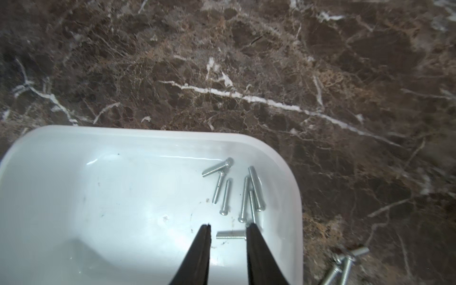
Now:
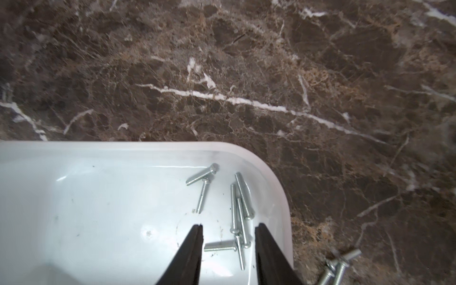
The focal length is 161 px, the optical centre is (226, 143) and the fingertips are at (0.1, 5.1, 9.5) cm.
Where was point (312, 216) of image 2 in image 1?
[322, 213]
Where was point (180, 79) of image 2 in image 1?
[200, 77]
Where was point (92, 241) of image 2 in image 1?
[114, 222]
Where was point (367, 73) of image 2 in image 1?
[383, 76]
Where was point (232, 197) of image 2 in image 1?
[245, 189]
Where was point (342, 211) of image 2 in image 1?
[352, 210]
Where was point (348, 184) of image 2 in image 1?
[359, 184]
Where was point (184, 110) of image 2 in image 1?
[202, 106]
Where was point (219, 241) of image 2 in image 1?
[230, 230]
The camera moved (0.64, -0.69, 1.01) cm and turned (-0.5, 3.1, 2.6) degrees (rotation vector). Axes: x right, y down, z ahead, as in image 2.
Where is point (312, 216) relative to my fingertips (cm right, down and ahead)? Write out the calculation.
Same point in image 1: (322, 213)
Lens distortion: small
Without the rotation = (322, 213) rotated by (0.5, -3.1, -2.6) degrees = (313, 205)
Disparity in y = 205 - 216 = -11 px
Pixels from centre = 205 - 143 = 62 px
Depth = (focal length * move down - pixels from centre * move ahead) / disparity = (161 * (-0.69) - 62 * 1.01) / (-11) = (-111.09 - 62.62) / (-11) = -173.71 / (-11) = 15.8 cm
Right of the camera ≈ 8.5 cm
Down from the camera ≈ 6.8 cm
Offset = (right, down, depth) - fingertips = (8.5, 6.8, 15.8) - (0.1, 5.1, 9.5) = (8.4, 1.7, 6.3) cm
Between the fingers? no
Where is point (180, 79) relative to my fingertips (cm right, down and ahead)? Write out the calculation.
Same point in image 1: (200, 77)
Lens distortion: small
Without the rotation = (200, 77) rotated by (0.5, -3.1, -2.6) degrees = (188, 76)
Disparity in x = 188 - 180 = 8 px, too small to triangulate
Depth ≈ 18.4 cm
Right of the camera ≈ -5.2 cm
Down from the camera ≈ -6.8 cm
Offset = (right, down, depth) - fingertips = (-5.2, -6.8, 18.4) - (0.1, 5.1, 9.5) = (-5.3, -11.9, 8.9) cm
Between the fingers? no
